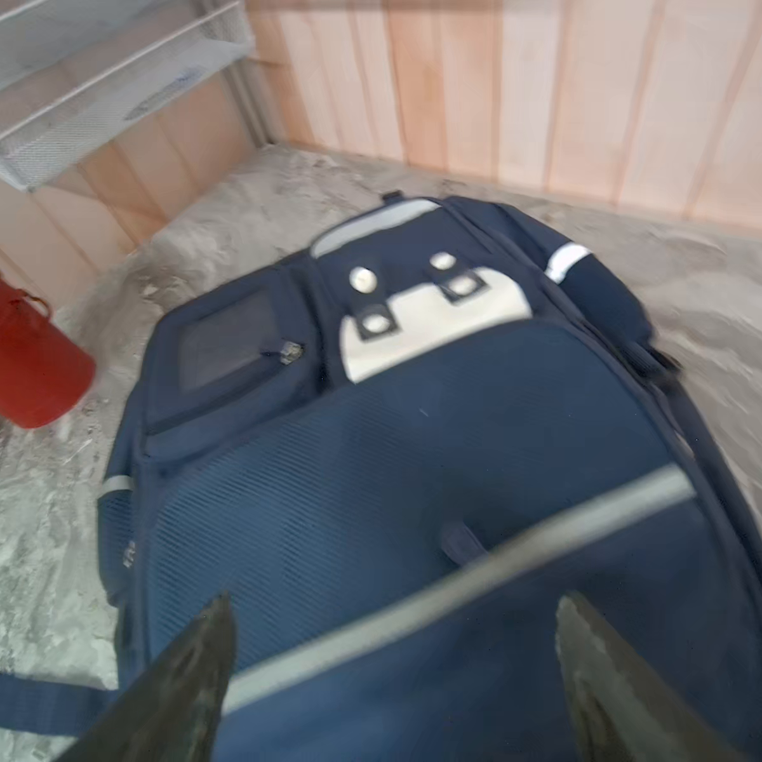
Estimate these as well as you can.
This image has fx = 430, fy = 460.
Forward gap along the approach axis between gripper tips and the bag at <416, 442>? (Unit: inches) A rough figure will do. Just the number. 4
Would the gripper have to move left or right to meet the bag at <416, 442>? right
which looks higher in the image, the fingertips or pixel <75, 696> the fingertips
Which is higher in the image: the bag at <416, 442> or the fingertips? the bag at <416, 442>
